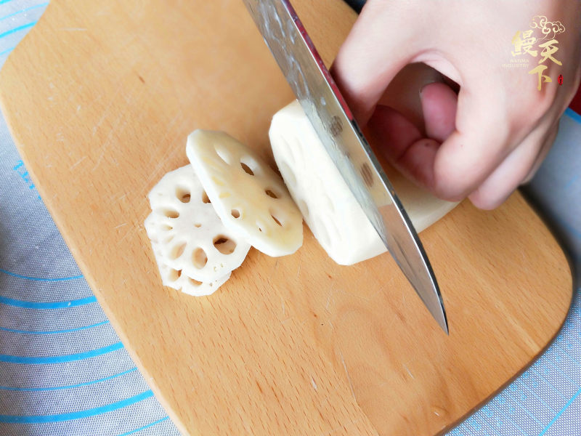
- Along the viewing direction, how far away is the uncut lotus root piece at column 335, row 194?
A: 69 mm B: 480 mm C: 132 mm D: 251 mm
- D: 251 mm
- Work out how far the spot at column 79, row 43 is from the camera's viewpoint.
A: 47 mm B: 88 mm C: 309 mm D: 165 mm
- C: 309 mm
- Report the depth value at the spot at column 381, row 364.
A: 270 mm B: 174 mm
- A: 270 mm
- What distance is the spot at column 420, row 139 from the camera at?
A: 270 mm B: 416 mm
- A: 270 mm
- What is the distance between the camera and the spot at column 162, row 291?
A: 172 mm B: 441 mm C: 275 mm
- C: 275 mm
